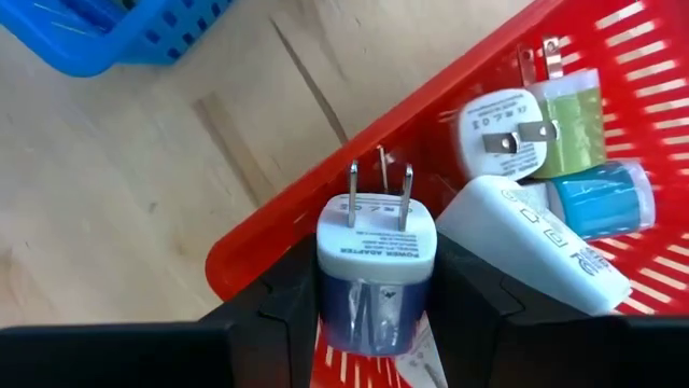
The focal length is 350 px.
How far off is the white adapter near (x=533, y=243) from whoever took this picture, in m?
0.090 metres
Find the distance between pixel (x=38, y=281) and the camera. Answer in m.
0.134 metres
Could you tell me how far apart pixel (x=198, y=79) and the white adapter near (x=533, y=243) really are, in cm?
12.7 centimetres
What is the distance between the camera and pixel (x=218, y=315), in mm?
60 millimetres
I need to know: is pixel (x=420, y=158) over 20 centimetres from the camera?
no
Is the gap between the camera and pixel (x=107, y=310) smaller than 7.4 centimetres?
no
